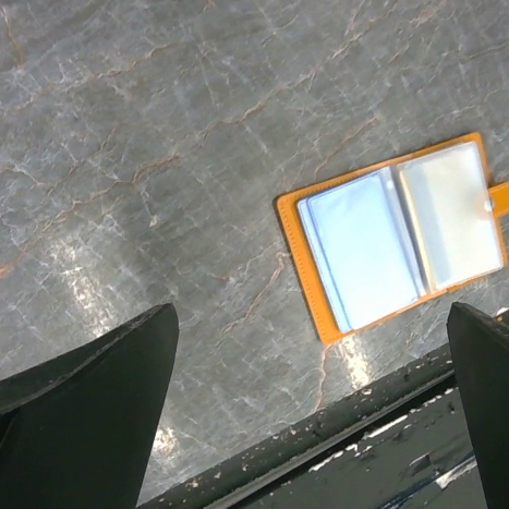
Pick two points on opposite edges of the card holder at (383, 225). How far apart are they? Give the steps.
Physical span: about 10.1 cm
Edge pixels: (380, 163), (427, 300)
Span in the image = sqrt((427 - 380)^2 + (300 - 163)^2) = 145 px
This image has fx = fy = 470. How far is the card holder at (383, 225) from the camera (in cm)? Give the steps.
Distance from the camera = focal length * physical span / span in the image = 470 * 10.1 / 145 = 32.7 cm
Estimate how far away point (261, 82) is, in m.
0.290
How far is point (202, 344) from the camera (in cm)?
29.5
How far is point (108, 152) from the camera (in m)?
0.267
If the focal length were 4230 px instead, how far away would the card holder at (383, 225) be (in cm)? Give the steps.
Distance from the camera = focal length * physical span / span in the image = 4230 * 10.1 / 145 = 294.6 cm
